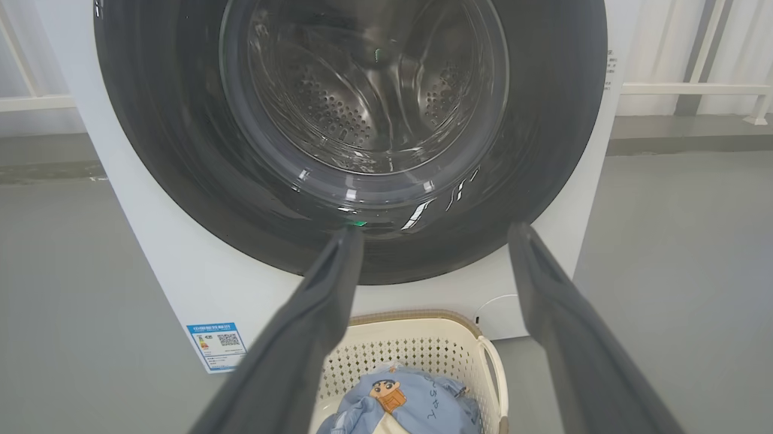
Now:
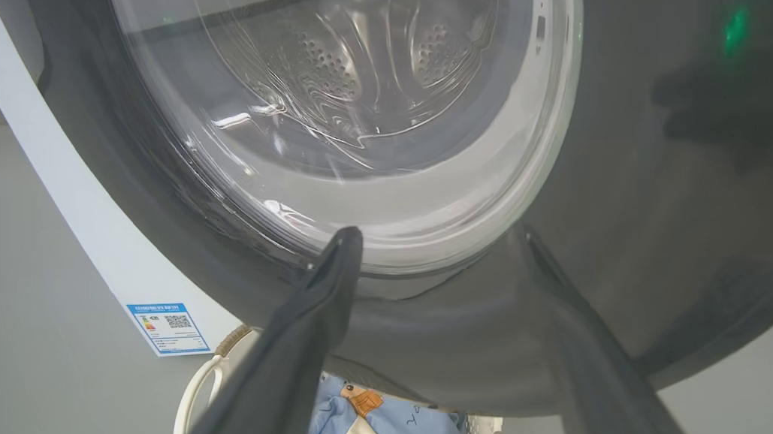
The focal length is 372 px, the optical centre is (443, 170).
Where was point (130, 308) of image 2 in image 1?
[189, 328]
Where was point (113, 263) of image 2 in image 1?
[179, 288]
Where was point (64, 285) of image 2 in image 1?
[119, 316]
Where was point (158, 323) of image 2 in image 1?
[211, 342]
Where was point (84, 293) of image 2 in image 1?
[138, 321]
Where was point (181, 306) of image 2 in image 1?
[232, 325]
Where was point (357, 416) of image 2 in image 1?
[384, 412]
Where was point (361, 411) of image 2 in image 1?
[388, 408]
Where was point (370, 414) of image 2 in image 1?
[396, 411]
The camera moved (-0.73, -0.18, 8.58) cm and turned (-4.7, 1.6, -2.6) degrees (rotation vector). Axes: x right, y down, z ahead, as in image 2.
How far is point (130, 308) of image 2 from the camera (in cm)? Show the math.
Same point in image 1: (189, 328)
Lens distortion: too large to triangulate
Depth ≈ 42.0 cm
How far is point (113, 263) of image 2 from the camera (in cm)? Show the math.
Same point in image 1: (179, 288)
Lens distortion: too large to triangulate
Depth ≈ 38.1 cm
